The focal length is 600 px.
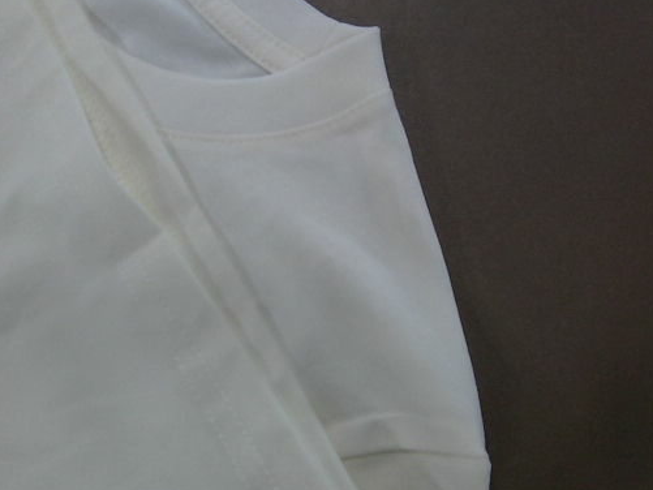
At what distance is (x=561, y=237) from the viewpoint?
184 millimetres

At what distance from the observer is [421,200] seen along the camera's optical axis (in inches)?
7.41

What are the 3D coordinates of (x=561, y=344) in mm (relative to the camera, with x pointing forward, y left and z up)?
(177, -69, -29)

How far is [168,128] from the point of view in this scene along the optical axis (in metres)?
0.199

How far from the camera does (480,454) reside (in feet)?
0.562

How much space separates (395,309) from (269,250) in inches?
1.69

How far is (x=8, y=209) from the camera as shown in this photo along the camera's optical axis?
19.7 centimetres

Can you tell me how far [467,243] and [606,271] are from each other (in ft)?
0.137

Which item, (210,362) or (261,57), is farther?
(261,57)

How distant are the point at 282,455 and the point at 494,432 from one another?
0.202ft

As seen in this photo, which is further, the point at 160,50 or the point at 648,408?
the point at 160,50

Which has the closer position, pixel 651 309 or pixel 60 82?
pixel 651 309

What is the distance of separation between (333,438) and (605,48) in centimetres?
15.1

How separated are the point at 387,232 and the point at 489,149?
4.2cm

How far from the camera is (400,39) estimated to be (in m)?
0.202

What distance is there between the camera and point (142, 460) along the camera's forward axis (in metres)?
0.177

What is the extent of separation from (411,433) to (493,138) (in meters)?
0.094

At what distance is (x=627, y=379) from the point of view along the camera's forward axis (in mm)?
174

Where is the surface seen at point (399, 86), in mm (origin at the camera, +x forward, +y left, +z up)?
(198, -24, 52)

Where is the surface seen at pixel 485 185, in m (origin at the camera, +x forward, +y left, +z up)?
(0.189, -0.050, 0.019)

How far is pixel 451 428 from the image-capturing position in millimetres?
173
